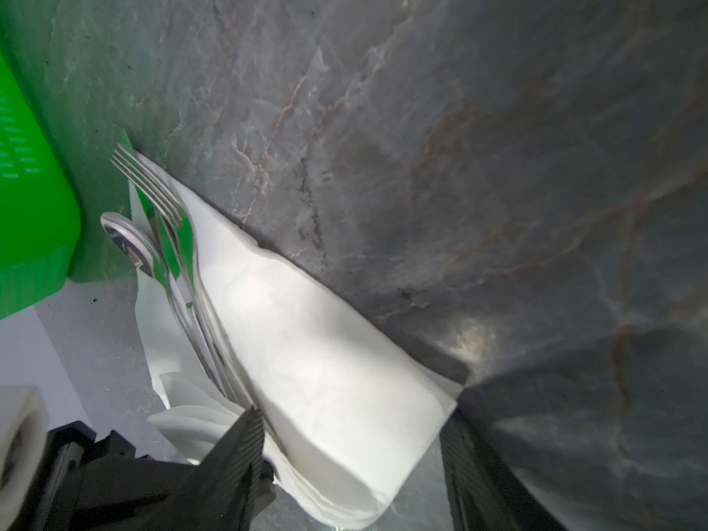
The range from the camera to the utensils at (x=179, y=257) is 15.9 centimeters.
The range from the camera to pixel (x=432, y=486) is 11.1 centimeters.
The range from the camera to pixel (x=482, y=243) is 7.5 centimeters.
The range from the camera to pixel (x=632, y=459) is 7.2 centimeters.
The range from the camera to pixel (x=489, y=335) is 8.1 centimeters.
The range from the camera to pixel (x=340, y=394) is 12.0 centimeters.
